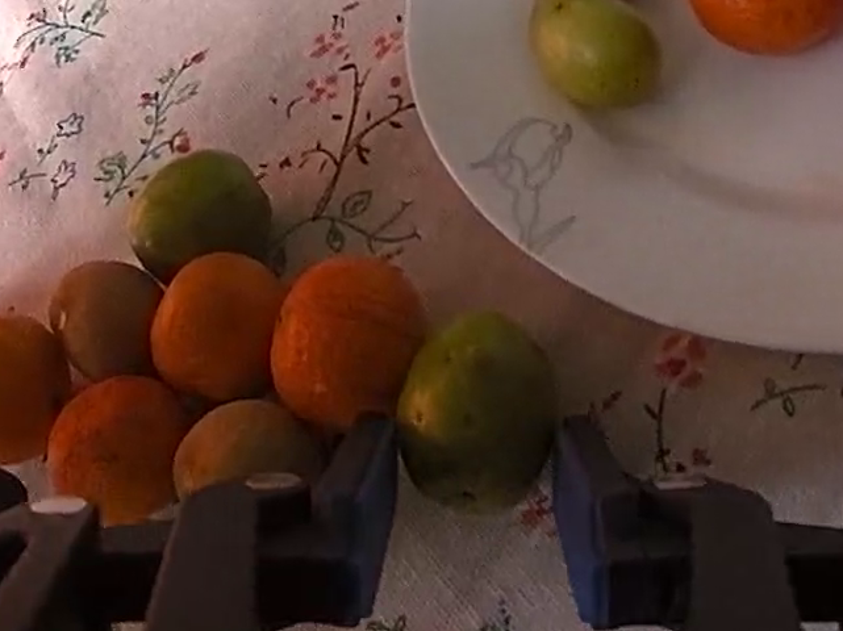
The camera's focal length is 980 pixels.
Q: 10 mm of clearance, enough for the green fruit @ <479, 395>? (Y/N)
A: N
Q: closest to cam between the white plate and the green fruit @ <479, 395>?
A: the green fruit
